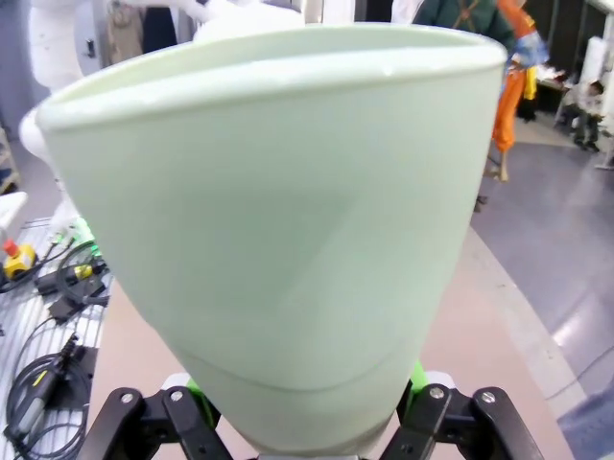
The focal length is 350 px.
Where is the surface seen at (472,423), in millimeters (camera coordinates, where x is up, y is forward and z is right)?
(-52, 83, 47)

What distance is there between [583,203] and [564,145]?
1.671 meters

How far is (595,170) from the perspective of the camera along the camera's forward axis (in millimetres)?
3041

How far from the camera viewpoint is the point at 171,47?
3.020 meters

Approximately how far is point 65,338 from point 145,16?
3.474 metres

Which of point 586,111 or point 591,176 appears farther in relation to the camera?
point 586,111

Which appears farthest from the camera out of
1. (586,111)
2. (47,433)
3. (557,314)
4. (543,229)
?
(586,111)

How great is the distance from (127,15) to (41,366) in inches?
142.16

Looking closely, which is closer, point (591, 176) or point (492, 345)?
point (492, 345)

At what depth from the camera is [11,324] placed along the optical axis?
1.894ft

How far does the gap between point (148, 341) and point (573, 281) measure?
2.255m

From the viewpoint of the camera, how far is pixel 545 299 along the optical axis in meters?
1.605

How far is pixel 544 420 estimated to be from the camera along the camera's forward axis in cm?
34.3

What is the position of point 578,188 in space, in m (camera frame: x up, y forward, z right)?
(0.536, 2.632, 2.622)

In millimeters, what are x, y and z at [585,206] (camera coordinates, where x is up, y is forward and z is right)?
(330, 2394, 2478)

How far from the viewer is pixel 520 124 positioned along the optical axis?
3.883m

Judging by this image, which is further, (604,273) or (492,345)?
(604,273)

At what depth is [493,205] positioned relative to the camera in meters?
2.298

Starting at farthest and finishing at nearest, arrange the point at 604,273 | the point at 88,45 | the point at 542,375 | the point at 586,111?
the point at 586,111
the point at 88,45
the point at 604,273
the point at 542,375

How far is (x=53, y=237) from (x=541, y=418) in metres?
1.055

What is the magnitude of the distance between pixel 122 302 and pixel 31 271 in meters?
0.419

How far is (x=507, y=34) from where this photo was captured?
1.402m

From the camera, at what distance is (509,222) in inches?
84.22
